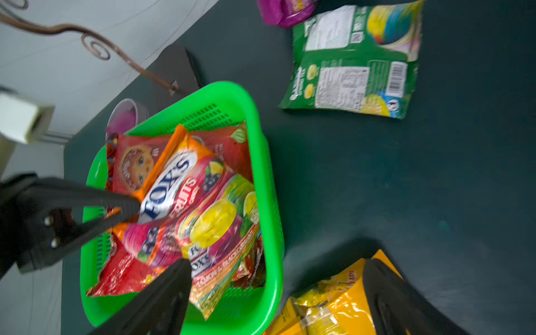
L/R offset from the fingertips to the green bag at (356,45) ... right by 10.3 cm
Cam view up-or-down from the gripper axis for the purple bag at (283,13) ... up
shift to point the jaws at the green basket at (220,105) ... left by 7.3 cm / up by 4.0 cm
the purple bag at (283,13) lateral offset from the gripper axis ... right by 1.4 cm
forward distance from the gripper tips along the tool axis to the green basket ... 20.1 cm
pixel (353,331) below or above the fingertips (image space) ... below
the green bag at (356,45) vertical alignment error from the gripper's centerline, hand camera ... up by 10.6 cm
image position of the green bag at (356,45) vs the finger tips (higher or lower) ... higher
